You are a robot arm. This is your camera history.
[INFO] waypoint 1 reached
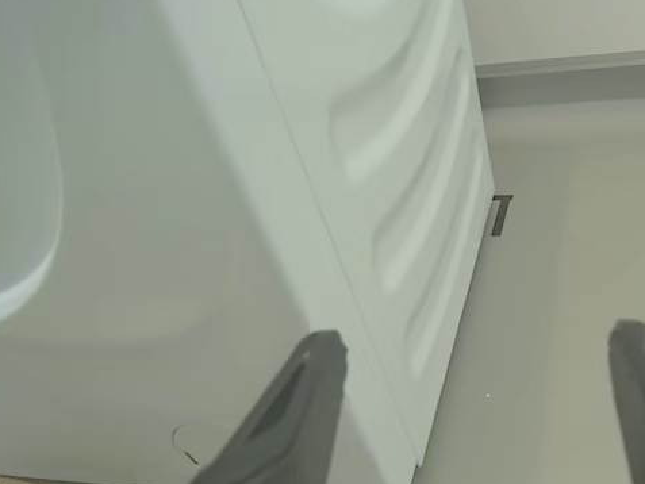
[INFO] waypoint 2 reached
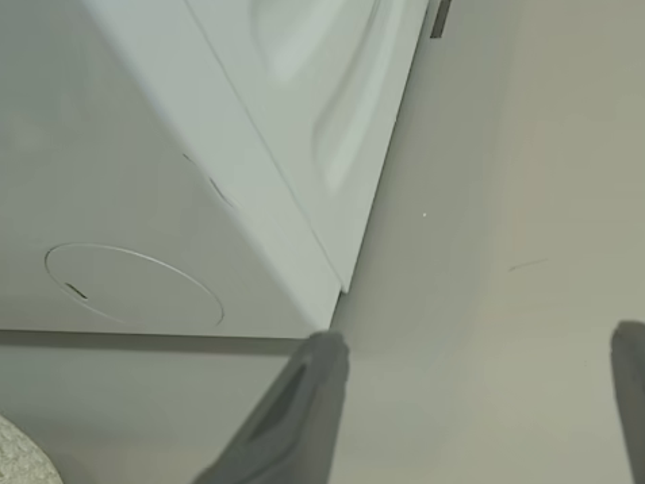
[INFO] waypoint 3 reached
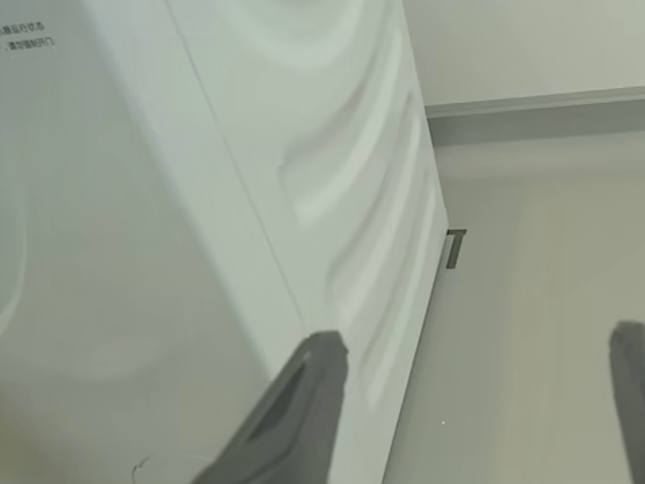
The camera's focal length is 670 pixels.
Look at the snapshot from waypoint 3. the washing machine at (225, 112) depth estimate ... 37.5 cm
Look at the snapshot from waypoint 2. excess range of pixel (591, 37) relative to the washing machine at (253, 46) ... 23.3 cm
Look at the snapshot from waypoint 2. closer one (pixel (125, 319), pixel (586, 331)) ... Pixel (586, 331)
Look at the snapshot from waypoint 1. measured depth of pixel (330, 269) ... 39.4 cm
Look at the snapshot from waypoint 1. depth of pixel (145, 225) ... 36.5 cm
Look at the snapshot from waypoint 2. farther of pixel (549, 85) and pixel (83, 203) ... Pixel (549, 85)
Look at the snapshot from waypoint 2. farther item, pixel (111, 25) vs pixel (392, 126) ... Pixel (392, 126)
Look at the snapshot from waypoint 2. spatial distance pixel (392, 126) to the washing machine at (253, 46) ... 22.3 cm
